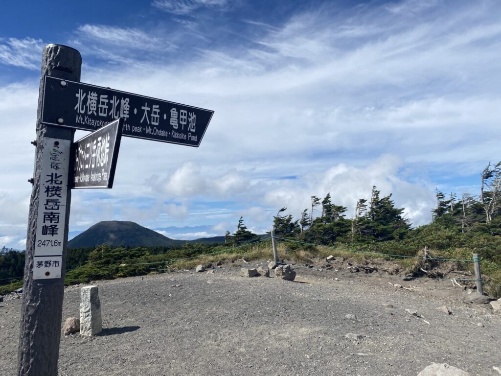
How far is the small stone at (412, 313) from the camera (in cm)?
714.1
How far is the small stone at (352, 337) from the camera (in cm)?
541.4
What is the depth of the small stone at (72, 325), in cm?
606.2
